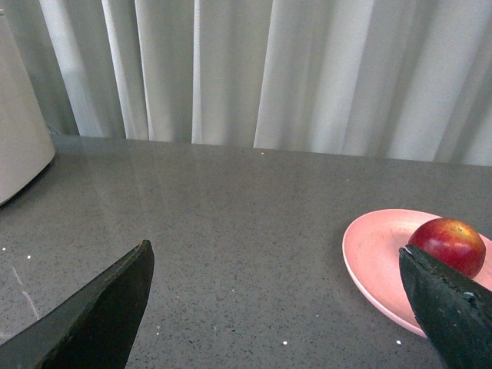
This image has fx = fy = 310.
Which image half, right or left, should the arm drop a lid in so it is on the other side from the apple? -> Left.
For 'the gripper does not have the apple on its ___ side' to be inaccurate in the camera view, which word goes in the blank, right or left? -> Right.
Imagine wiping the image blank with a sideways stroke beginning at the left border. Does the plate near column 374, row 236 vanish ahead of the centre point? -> No.
